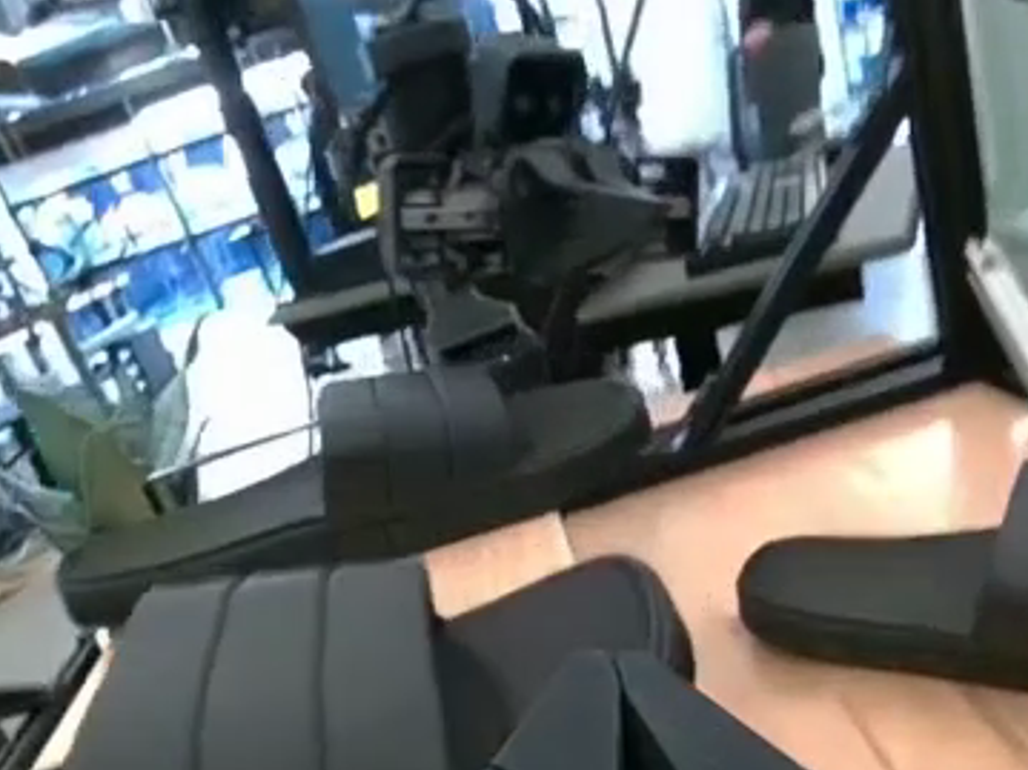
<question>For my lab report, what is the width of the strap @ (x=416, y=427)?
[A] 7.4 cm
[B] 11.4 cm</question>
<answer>A</answer>
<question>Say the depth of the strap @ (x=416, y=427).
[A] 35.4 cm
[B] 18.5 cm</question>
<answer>A</answer>
